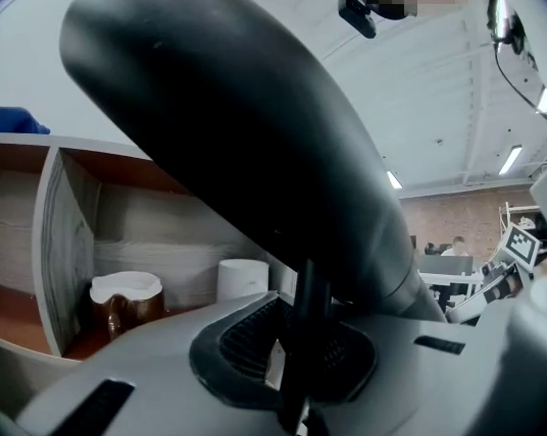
I'm checking: the surface at x=220, y=276 further than 0.09 metres from the camera? (yes/no)
yes
Of the surface at x=146, y=240 and the surface at x=393, y=137, which is a longer way from the camera?
the surface at x=393, y=137
For this image, determine the depth of the surface at x=158, y=243. Measure in meters. A rough figure will do.
around 0.22 metres
how far apart the surface at x=407, y=163 and the surface at x=220, y=276
Measure in meters. A rough figure will do.
around 3.62 metres
I'm trying to tell which is farther from the camera, the surface at x=407, y=163 or the surface at x=292, y=285.
the surface at x=407, y=163
Could you estimate how far the surface at x=196, y=294 is from the camera, in meters? A rough figure will do.
around 0.25 metres
